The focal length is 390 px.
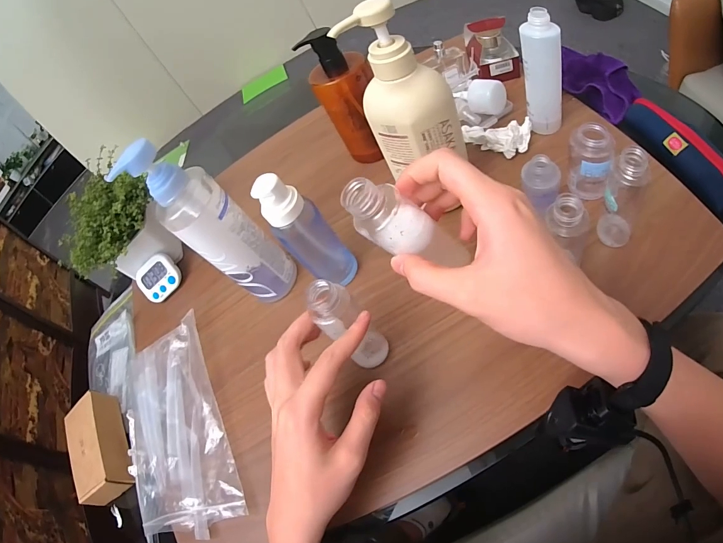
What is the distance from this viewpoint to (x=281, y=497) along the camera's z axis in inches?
10.05

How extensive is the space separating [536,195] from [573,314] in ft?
0.513

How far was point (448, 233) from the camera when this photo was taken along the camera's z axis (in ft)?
0.962

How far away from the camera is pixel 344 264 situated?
406 millimetres

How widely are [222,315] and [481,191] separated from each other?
1.280 feet

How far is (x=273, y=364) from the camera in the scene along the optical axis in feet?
0.996

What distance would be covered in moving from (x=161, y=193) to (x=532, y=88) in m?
0.407

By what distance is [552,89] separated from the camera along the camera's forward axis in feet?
1.232

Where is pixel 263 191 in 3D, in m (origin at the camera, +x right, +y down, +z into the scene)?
(-0.083, -0.067, 0.312)

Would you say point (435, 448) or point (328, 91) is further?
point (328, 91)

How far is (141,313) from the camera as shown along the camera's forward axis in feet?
1.863

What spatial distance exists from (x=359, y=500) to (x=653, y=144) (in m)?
0.523

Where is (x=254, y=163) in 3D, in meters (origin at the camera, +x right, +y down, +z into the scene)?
(-0.176, -0.174, 0.593)

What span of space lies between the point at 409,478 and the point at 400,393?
3.18 inches

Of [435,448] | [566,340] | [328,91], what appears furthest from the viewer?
[328,91]

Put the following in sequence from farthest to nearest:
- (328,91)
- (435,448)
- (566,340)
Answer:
(328,91) → (435,448) → (566,340)

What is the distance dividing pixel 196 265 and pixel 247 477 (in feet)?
1.076

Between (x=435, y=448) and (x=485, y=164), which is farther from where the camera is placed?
(x=485, y=164)

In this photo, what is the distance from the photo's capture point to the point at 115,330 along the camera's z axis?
600 millimetres

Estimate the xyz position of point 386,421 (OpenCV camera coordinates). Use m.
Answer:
(0.021, 0.139, 0.338)

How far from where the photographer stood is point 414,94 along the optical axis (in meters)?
0.289

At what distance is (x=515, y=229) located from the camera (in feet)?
0.661
